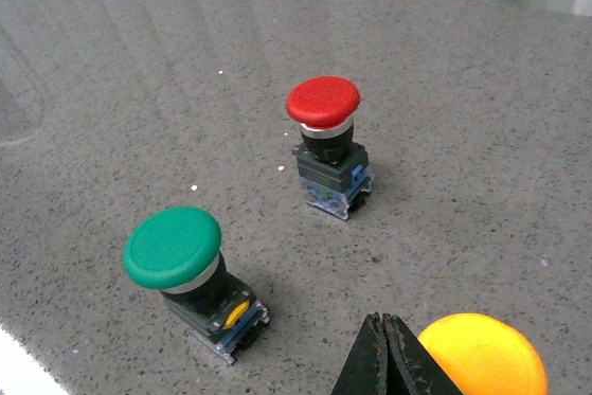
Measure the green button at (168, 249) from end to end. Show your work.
True size ≈ 4.0 cm
Opposite edges: (126, 270), (218, 225)
Size in pixels = √((218 - 126)² + (270 - 225)²) = 102 px
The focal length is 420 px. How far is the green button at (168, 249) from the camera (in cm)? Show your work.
Depth = focal length × true size / size in pixels = 420 × 4.0 / 102 = 16.5 cm
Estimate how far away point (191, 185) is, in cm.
30.3
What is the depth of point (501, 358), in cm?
12.4
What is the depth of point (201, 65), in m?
0.41
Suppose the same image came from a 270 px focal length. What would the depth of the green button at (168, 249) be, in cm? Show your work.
Depth = focal length × true size / size in pixels = 270 × 4.0 / 102 = 10.6 cm
